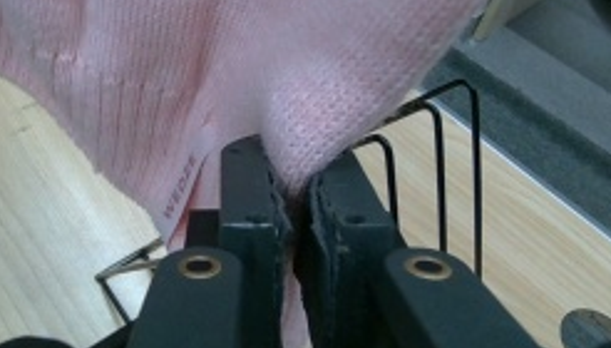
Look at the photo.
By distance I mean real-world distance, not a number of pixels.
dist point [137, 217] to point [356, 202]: 31.6 centimetres
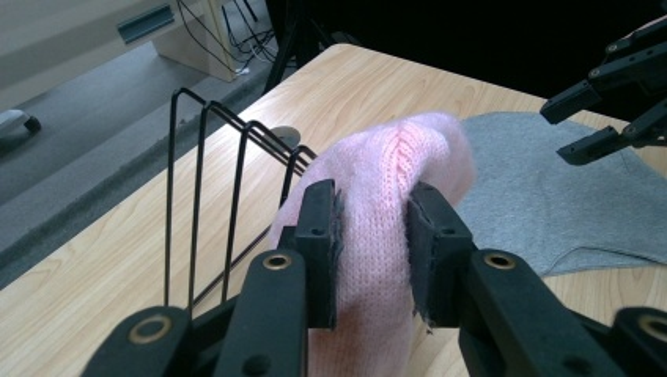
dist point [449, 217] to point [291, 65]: 167.8 centimetres
